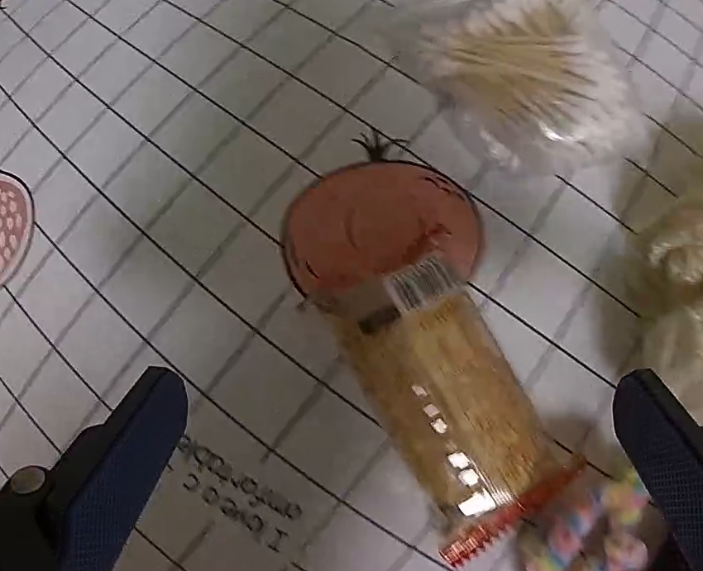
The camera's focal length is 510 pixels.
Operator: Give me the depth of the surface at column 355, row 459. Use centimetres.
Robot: The camera is 16.5 cm from the surface at column 355, row 459.
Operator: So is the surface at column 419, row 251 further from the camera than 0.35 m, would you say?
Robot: No
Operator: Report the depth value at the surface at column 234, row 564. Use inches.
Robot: It's about 6.1 in away.
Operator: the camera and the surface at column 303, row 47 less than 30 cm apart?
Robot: Yes
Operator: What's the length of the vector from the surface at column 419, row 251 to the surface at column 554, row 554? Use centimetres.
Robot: Looks like 11.3 cm.
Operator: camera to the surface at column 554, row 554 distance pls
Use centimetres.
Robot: Maybe 12.7 cm.
